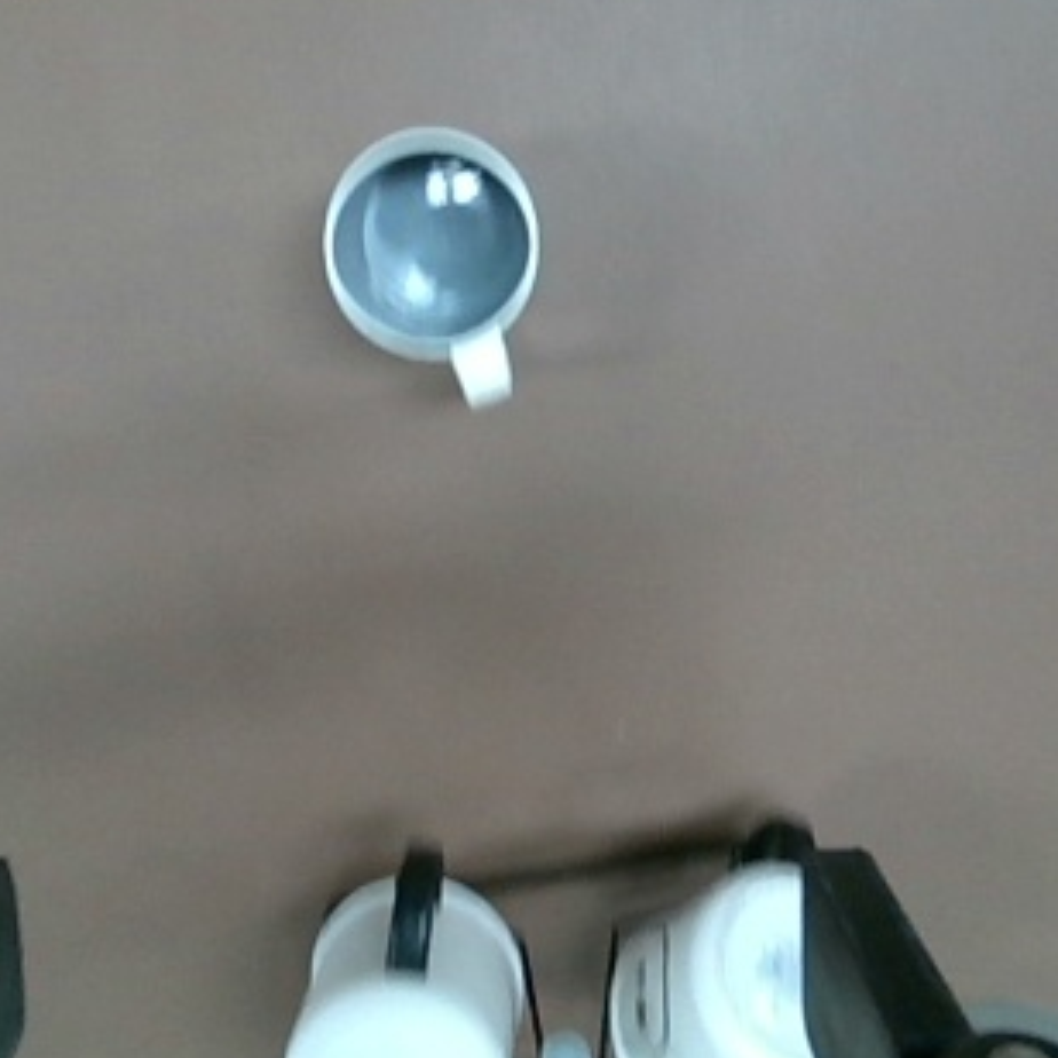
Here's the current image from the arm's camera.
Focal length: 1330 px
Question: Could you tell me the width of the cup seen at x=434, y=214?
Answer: ~9.0 cm

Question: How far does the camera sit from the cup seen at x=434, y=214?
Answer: ~58.3 cm

